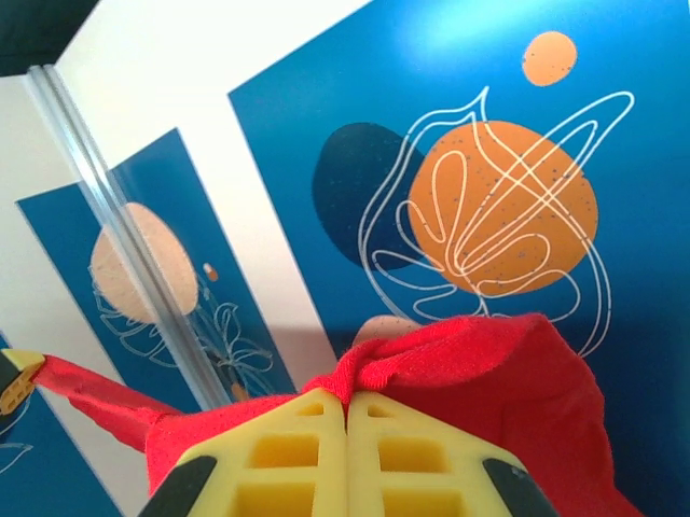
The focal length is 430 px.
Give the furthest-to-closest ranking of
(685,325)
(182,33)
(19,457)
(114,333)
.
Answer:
(114,333) → (19,457) → (182,33) → (685,325)

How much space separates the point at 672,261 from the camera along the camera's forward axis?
0.30 meters

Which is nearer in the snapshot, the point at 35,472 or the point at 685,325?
the point at 685,325

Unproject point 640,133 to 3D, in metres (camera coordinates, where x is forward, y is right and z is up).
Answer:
(0.282, 0.201, 0.085)

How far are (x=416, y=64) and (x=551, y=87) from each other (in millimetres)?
109

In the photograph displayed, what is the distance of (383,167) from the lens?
41.5cm

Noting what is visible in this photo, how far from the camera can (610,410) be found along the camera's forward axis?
14.98 inches

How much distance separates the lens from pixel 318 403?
82 mm

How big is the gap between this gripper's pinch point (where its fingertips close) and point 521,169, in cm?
30.1

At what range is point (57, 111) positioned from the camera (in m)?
0.71

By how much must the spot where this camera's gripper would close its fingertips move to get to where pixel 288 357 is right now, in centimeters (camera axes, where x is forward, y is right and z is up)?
(57.0, -8.7, -12.1)

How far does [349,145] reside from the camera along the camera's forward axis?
0.43m

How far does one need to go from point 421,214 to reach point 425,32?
158 millimetres

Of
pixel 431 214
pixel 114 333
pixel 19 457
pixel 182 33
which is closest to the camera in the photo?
pixel 431 214

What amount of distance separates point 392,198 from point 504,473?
376 mm

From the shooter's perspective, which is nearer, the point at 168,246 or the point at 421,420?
the point at 421,420

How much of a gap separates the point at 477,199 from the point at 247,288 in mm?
396

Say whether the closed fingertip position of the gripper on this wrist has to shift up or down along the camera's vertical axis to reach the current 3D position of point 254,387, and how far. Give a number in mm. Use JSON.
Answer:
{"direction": "down", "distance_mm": 204}

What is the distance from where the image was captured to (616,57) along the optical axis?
0.27 m

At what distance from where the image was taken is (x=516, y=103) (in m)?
0.32

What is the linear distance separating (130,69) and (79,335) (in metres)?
0.45

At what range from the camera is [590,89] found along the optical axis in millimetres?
289

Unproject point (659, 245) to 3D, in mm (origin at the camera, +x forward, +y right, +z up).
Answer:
(303, 229, 10)

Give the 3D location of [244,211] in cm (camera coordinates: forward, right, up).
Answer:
(57.4, -13.4, 6.4)

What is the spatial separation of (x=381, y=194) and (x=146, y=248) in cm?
54.5

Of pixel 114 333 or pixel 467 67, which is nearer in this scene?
pixel 467 67

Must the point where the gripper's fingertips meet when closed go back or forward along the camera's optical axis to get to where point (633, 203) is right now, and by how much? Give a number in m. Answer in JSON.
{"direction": "forward", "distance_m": 0.208}
